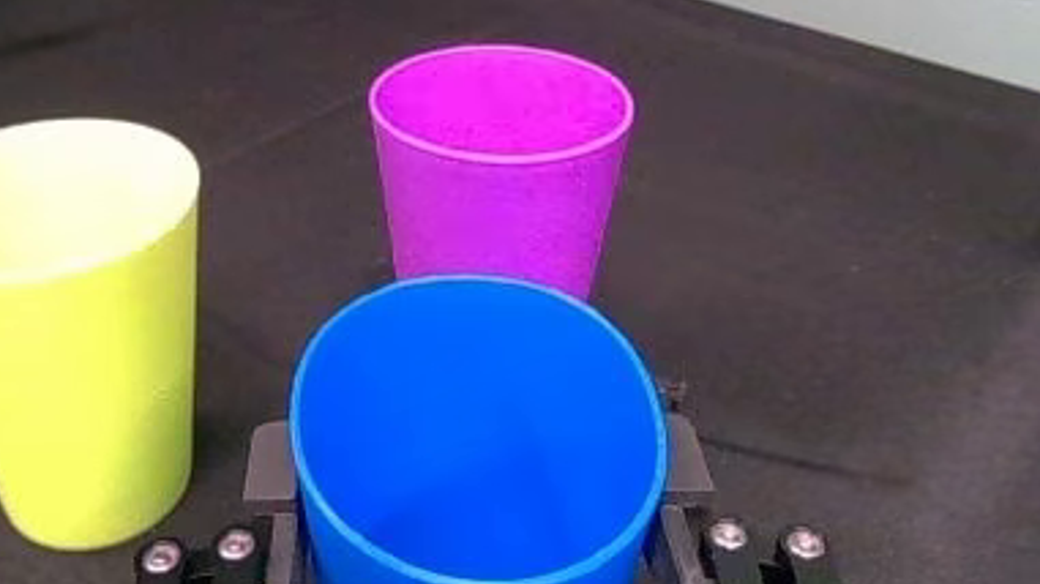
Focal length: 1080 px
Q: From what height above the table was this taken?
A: 7.7 in
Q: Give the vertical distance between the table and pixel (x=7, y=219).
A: 2.5 in
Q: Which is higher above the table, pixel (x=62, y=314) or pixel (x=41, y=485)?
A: pixel (x=62, y=314)
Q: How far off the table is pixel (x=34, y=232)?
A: 2.3 in
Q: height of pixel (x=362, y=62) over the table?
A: 0.0 in
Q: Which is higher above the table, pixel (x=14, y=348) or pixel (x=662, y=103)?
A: pixel (x=14, y=348)
